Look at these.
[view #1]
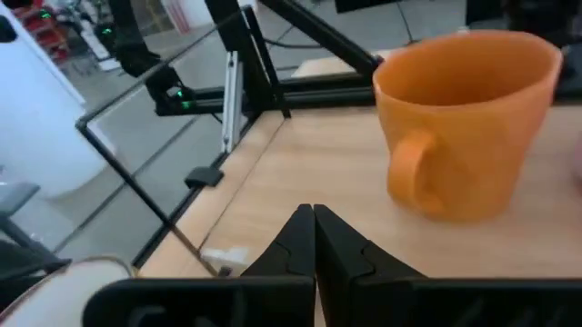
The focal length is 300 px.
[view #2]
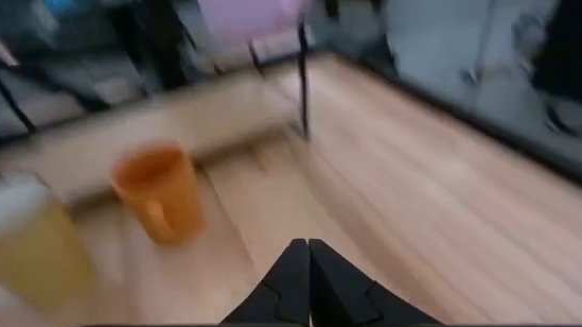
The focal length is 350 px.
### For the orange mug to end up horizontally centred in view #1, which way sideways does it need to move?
Left

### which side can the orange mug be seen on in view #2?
Left

